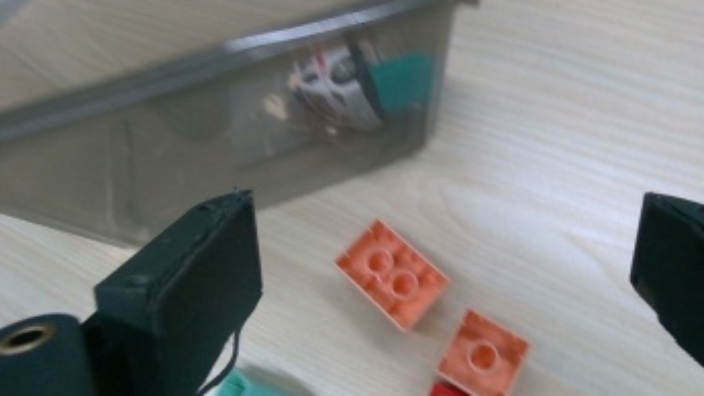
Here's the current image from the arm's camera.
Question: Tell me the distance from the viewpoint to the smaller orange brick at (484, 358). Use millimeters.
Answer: Roughly 190 mm

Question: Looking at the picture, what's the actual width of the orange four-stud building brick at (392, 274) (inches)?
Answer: Roughly 1.2 in

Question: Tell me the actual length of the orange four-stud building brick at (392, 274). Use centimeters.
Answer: Roughly 4.7 cm

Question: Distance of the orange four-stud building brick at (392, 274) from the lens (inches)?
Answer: Roughly 8.4 in

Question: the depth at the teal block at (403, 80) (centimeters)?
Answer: Roughly 18.9 cm

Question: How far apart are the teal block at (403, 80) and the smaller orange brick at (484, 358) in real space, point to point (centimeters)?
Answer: Roughly 12.4 cm

